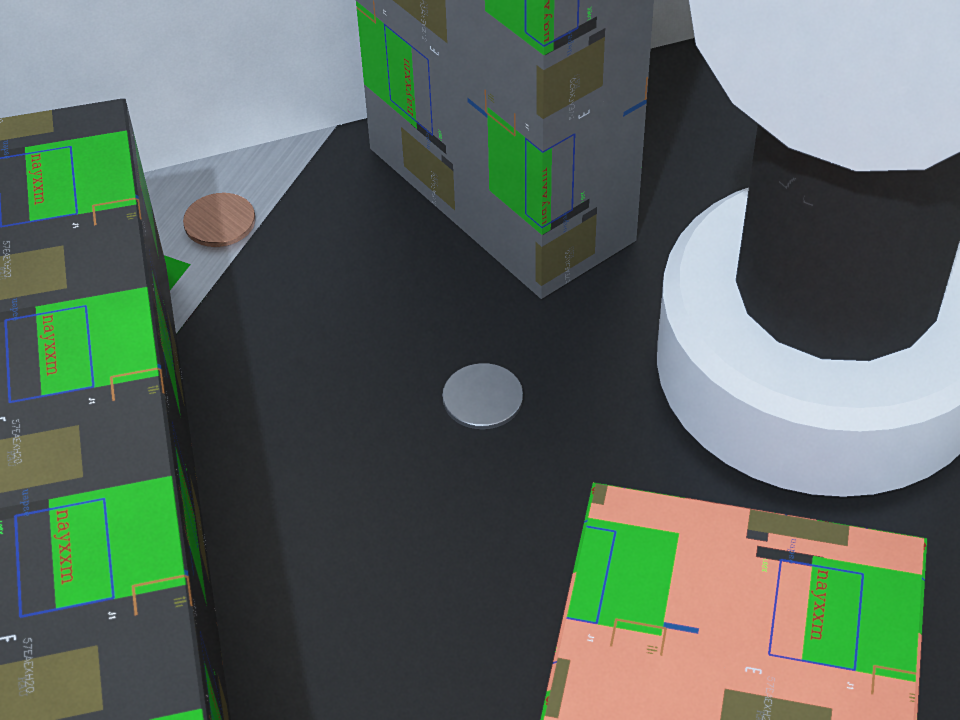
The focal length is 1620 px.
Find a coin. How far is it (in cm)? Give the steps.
Position in the image: (219, 219)
Opposite edges: (183, 220), (254, 220)
Span in the image = 254 − 183 = 71 px
Real span ≈ 2.1 cm
Distance = focal length × real span / span in the image = 1620 × 2.1 / 71 = 47.9 cm
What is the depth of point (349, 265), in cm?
47.5
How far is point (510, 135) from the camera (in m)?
0.430
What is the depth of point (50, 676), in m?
0.315
